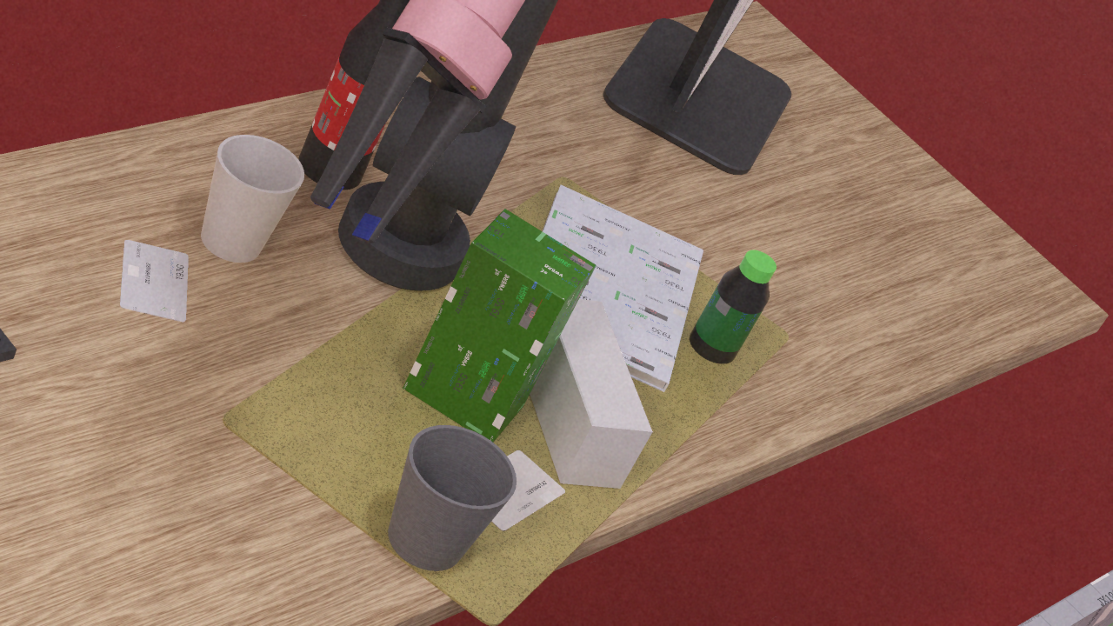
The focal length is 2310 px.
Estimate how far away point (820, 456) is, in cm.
323.1
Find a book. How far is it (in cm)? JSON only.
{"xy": [631, 279], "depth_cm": 211.7}
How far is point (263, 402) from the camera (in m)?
1.819
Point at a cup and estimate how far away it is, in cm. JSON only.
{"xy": [248, 196], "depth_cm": 188.3}
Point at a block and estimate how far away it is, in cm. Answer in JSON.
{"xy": [589, 403], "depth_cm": 186.1}
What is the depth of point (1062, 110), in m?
4.314
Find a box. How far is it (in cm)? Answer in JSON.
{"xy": [498, 325], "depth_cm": 182.8}
